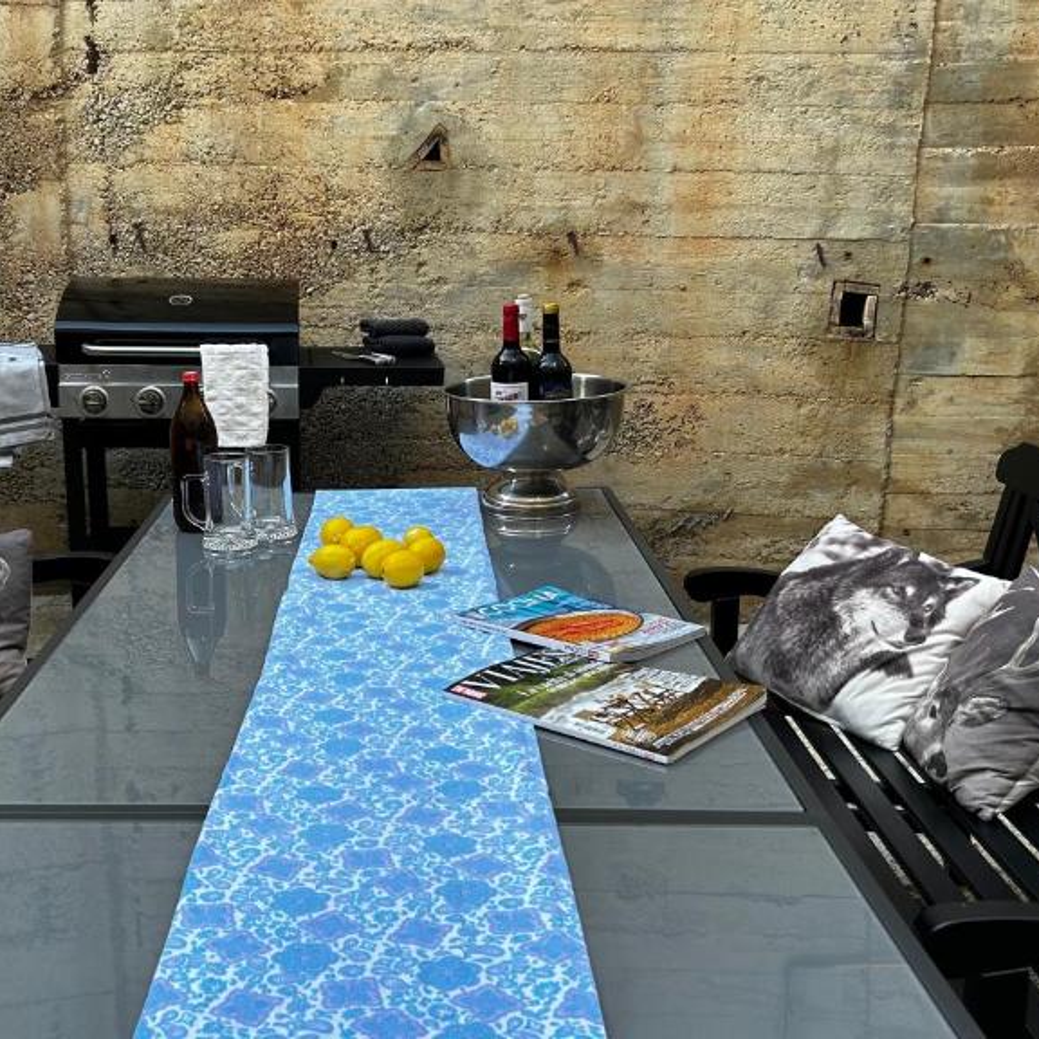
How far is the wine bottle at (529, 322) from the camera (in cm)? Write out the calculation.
Edge pixels: (526, 294), (535, 350)
Actual span ≈ 18.0 cm
Span in pixels = sqrt((535 - 526)^2 + (350 - 294)^2) = 57 px
Focal length ≈ 1320 px
Distance = focal length * actual span / span in pixels = 1320 * 18.0 / 57 = 416.8 cm
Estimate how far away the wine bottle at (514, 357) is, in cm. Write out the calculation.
Edge pixels: (512, 301), (511, 402)
Actual span ≈ 19.6 cm
Span in pixels = sqrt((512 - 511)^2 + (402 - 301)^2) = 101 px
Distance = focal length * actual span / span in pixels = 1320 * 19.6 / 101 = 256.2 cm
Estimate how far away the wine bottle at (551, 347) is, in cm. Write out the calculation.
Edge pixels: (554, 303), (554, 399)
Actual span ≈ 19.2 cm
Span in pixels = 399 - 303 = 96 px
Distance = focal length * actual span / span in pixels = 1320 * 19.2 / 96 = 264.0 cm
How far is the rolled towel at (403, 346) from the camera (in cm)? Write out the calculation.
Edge pixels: (362, 346), (435, 346)
Actual span ≈ 21.0 cm
Span in pixels = 435 - 362 = 73 px
Distance = focal length * actual span / span in pixels = 1320 * 21.0 / 73 = 379.7 cm
